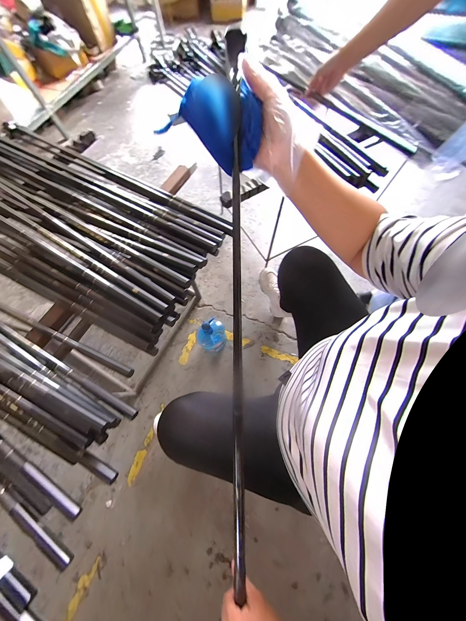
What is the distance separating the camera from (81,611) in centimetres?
66.6

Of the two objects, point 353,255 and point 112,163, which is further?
point 112,163

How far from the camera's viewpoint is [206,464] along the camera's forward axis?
0.385m

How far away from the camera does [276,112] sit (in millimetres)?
262

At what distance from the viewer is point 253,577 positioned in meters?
0.621

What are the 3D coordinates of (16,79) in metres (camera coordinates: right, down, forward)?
(-1.309, -1.402, 1.227)

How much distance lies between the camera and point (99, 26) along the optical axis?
54.58 inches

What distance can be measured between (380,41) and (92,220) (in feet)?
2.585

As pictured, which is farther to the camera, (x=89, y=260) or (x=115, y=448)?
(x=115, y=448)

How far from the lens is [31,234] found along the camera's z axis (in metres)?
0.441

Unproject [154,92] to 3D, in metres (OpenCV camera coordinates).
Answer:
(-0.540, -1.494, 1.390)

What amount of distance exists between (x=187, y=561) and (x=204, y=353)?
27.69 inches

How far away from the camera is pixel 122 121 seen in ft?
4.736

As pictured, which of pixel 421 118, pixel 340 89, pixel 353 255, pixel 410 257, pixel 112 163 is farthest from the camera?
pixel 112 163

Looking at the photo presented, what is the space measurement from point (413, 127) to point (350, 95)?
0.207m

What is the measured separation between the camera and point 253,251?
1.076 meters

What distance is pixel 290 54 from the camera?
689 millimetres

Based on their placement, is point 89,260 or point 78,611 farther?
point 78,611

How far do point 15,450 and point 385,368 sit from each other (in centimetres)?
59.2

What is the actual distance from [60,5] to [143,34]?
0.496m

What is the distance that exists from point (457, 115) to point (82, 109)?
87.62 inches

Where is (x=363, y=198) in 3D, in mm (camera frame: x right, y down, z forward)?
(197, -168, 305)

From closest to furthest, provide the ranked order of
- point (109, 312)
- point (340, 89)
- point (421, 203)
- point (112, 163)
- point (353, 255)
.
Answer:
point (353, 255) → point (109, 312) → point (340, 89) → point (421, 203) → point (112, 163)
